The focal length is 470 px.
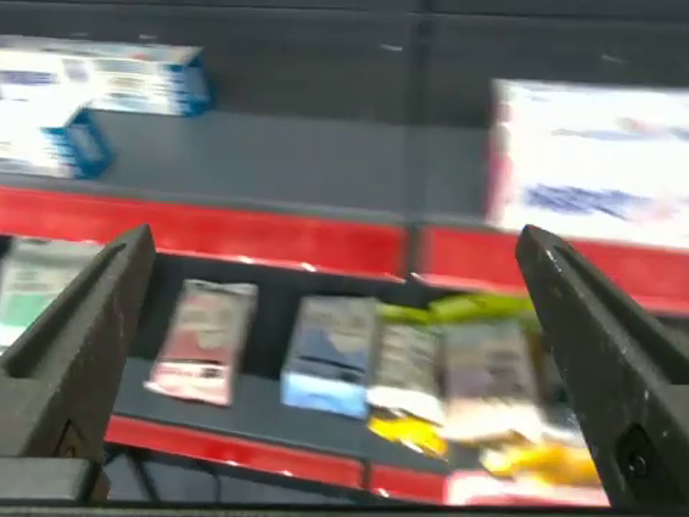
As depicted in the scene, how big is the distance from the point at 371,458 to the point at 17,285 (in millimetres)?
583

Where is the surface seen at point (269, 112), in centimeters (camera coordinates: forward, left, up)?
(45.2, 7.2, 14.0)

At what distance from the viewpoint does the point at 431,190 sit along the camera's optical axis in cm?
36.4

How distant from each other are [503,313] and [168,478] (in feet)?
2.39

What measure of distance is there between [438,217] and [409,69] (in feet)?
0.91

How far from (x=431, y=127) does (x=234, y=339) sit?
0.45 meters

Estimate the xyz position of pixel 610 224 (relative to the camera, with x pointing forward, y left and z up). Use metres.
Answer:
(0.318, -0.167, 0.021)

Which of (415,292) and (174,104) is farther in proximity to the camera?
(415,292)

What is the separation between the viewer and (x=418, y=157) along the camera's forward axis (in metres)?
0.40

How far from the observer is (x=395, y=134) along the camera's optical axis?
1.410ft

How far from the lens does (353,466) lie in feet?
2.09

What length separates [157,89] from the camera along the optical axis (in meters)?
0.42

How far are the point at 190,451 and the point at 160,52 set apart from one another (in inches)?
20.59

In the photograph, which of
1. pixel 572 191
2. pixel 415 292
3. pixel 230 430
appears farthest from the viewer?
pixel 415 292

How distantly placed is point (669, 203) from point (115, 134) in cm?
42.5

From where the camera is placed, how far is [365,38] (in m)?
0.54

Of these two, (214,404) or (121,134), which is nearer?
(121,134)

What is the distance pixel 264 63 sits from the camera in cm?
54.0

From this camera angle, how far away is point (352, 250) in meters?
0.34

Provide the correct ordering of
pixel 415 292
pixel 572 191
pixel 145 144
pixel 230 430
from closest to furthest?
pixel 572 191, pixel 145 144, pixel 230 430, pixel 415 292

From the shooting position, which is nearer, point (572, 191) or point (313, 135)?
point (572, 191)

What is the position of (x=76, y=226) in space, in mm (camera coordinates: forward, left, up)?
(356, 210, 25)

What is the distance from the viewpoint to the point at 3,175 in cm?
35.5
